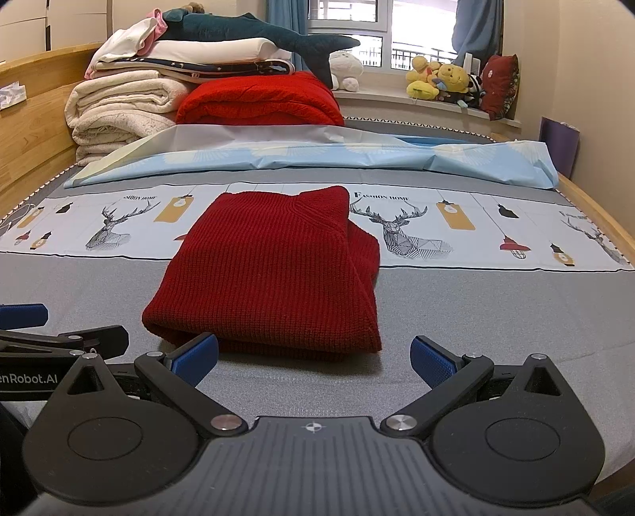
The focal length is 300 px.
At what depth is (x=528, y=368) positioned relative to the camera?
0.226ft

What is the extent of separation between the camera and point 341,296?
28.9 cm

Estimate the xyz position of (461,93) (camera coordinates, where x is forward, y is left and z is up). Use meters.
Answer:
(1.233, -0.775, 0.905)

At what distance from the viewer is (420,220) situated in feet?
1.835

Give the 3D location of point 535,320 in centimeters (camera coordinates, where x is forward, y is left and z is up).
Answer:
(34.1, -32.4, -8.0)

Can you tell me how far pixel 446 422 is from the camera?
5.3 cm

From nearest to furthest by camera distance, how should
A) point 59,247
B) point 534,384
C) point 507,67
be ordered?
point 534,384
point 59,247
point 507,67

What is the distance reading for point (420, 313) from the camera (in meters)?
0.365

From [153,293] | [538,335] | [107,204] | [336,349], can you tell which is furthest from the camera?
[107,204]

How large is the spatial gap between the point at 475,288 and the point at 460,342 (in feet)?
0.386

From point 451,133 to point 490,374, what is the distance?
1.441 meters

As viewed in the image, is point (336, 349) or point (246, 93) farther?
point (246, 93)

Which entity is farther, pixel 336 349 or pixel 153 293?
pixel 153 293

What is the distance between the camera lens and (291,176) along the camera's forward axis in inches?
28.98

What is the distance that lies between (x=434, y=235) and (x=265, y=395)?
404 mm

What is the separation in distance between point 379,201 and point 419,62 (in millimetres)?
1232

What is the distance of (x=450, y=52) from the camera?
1.625 metres

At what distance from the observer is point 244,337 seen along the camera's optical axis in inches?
11.06

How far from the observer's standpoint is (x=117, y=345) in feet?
0.477

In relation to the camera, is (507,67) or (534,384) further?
(507,67)

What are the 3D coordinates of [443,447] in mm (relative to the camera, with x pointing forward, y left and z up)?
(46, -25, -36)

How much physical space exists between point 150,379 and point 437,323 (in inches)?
13.65

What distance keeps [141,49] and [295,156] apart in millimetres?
818
